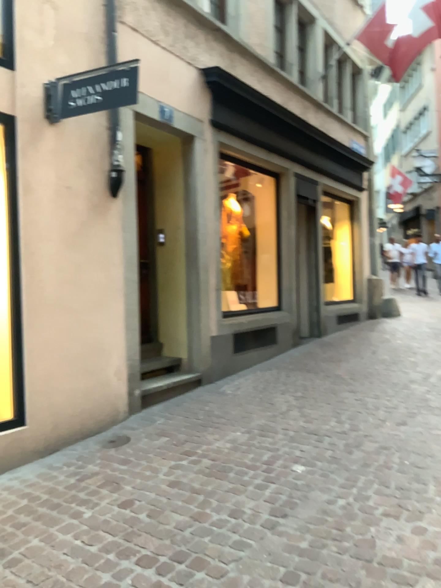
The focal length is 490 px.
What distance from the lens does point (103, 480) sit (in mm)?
3121

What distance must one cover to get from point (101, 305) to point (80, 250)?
49cm

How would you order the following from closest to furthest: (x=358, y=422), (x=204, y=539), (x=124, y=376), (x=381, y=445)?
(x=204, y=539), (x=381, y=445), (x=358, y=422), (x=124, y=376)

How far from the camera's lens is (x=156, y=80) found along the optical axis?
14.4 ft

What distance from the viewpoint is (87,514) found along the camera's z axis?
269 centimetres

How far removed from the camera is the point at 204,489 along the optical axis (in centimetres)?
293

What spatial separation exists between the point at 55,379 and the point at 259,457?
1.61 m

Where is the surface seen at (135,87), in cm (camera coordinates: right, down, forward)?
(-63, -150, 371)

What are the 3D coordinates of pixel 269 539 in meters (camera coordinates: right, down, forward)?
(0.24, 1.21, 2.37)

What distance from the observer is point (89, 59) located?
4066mm

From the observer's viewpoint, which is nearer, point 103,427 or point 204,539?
point 204,539

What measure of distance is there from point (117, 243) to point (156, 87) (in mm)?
1440

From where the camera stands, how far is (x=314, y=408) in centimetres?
435

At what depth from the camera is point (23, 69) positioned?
3.55 meters

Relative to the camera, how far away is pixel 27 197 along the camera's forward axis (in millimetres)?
3547

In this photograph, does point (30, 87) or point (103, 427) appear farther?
point (103, 427)

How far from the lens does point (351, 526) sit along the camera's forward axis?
7.99ft

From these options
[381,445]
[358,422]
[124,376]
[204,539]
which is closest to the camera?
[204,539]

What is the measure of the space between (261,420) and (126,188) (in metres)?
2.28

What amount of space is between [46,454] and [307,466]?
186cm

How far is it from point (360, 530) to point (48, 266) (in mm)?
2701

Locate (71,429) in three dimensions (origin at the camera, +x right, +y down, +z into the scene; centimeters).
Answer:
(-114, 109, 379)
